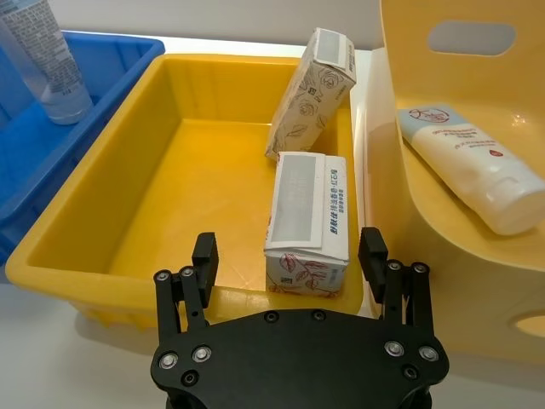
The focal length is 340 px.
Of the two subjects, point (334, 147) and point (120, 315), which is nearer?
point (120, 315)

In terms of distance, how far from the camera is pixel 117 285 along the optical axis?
0.523ft

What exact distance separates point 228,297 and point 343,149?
0.12 meters

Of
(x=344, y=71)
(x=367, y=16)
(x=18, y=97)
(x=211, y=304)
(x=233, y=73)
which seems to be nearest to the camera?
(x=211, y=304)

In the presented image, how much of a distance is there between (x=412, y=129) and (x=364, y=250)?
7.22 inches

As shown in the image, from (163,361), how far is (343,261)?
0.238 ft

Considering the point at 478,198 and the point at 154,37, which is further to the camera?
the point at 154,37

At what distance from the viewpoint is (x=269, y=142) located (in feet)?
0.96

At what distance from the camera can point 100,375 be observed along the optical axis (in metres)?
0.20

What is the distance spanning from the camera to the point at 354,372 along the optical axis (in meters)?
0.10

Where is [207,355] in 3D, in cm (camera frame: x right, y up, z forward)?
(-2.1, -4.9, 10.6)

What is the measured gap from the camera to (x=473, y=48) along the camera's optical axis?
432 millimetres

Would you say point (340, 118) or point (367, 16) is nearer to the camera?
point (340, 118)

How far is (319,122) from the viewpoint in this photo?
0.25 meters

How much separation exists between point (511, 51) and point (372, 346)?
331mm

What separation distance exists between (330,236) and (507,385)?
0.526ft

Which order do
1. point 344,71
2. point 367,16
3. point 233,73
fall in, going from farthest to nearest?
point 367,16, point 233,73, point 344,71

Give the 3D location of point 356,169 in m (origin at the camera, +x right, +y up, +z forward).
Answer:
(0.073, 0.030, 0.296)

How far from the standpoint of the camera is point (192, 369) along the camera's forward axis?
4.02 inches

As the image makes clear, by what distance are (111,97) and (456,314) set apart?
0.28 m

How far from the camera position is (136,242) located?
0.25m

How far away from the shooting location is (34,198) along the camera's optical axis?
19.8 cm

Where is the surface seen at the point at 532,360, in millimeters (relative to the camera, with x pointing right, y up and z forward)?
(152, -92, 195)
